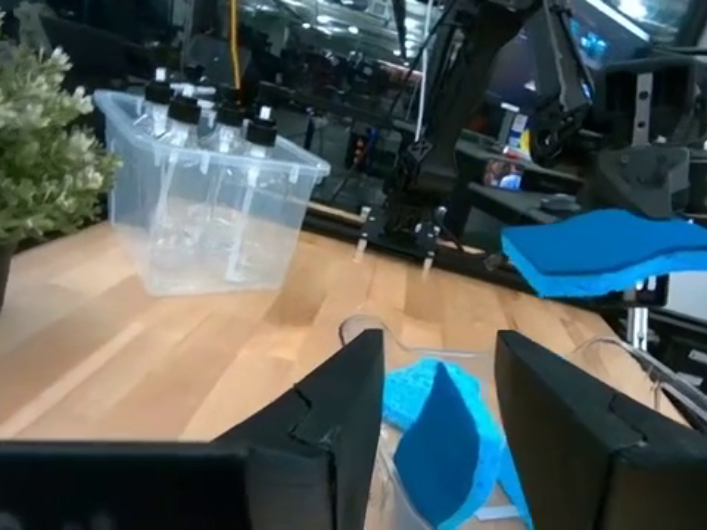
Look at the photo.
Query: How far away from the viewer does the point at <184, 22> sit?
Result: 3.452 meters
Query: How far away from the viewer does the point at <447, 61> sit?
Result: 0.626 meters
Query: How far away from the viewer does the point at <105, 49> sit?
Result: 2.308 meters
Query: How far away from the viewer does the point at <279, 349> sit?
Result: 0.443 meters
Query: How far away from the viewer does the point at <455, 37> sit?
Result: 0.606 meters
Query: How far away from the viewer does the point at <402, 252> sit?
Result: 0.769 meters
